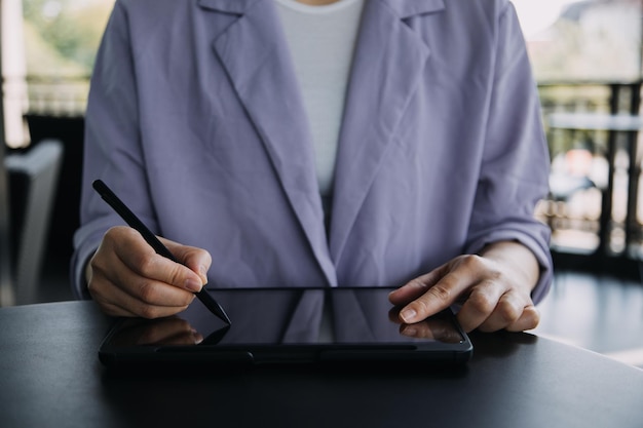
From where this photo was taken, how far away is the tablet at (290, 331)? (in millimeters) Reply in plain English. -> From where the picture was taken, the tablet at (290, 331) is about 750 millimeters away.
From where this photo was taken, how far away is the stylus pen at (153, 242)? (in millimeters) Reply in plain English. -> From where the picture was taken, the stylus pen at (153, 242) is about 812 millimeters away.
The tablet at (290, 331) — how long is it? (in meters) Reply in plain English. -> The overall length of the tablet at (290, 331) works out to 0.237 meters.
